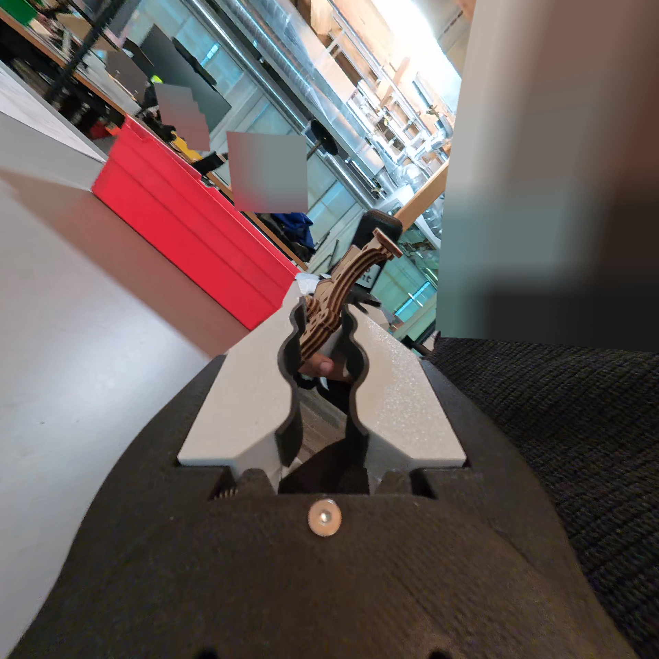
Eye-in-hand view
**Is pixel (295, 485) in front of the layered wooden model located at (330, 307), as seen from the camera? True or false?**
False

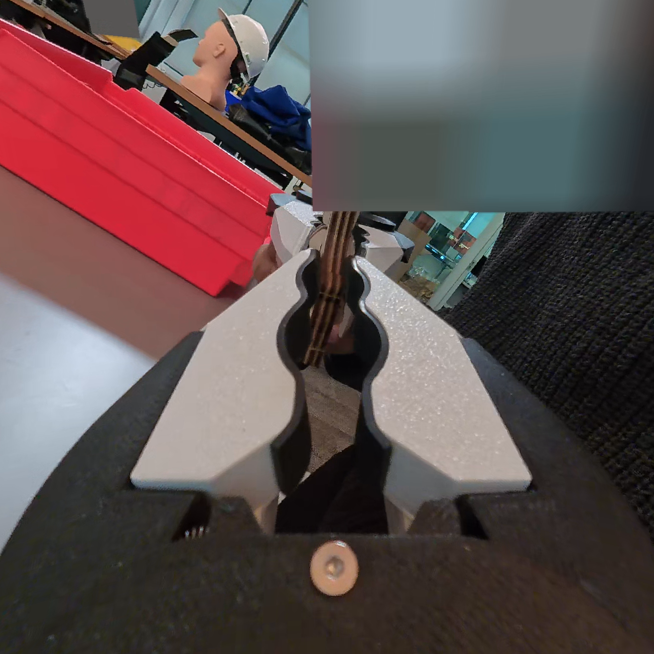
**Is the red plastic bin located at (96, 148) in front of pixel (612, 497), as seen from the camera? True or false?**
False

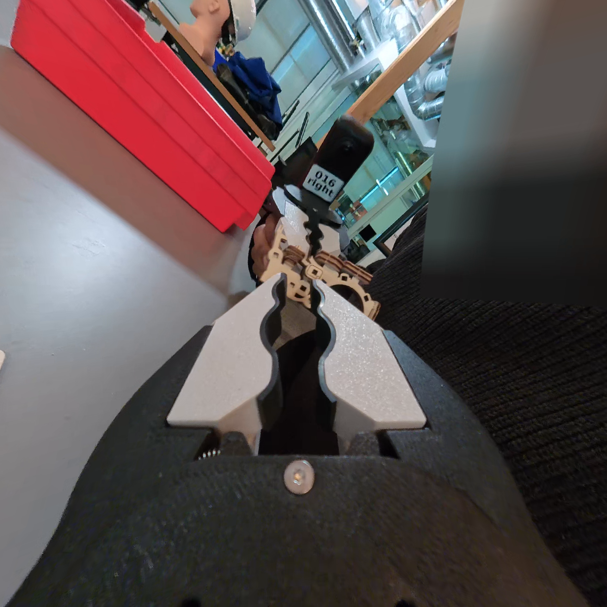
**Is the grey table located at (82, 262) in front of the red bin located at (147, 114), as seen from the camera? True or false?**
True

